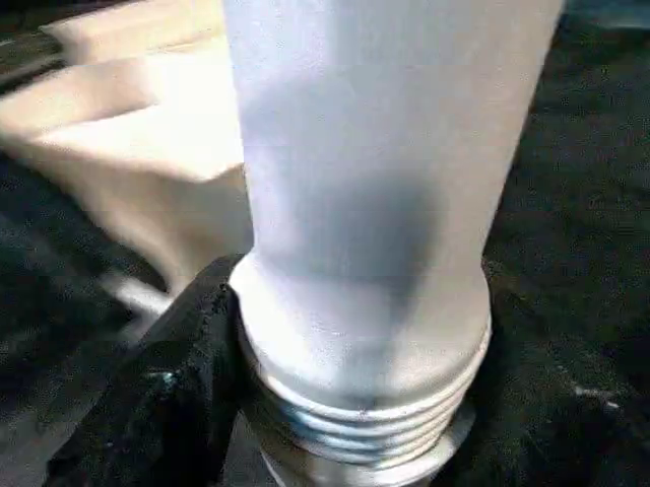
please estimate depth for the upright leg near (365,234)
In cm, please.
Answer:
5.6 centimeters
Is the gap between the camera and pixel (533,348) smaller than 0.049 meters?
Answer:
No
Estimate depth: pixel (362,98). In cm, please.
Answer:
4.5 centimeters
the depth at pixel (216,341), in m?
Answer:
0.073 meters
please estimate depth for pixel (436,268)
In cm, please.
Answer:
6.0 centimeters
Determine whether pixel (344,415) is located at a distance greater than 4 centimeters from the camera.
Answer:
Yes
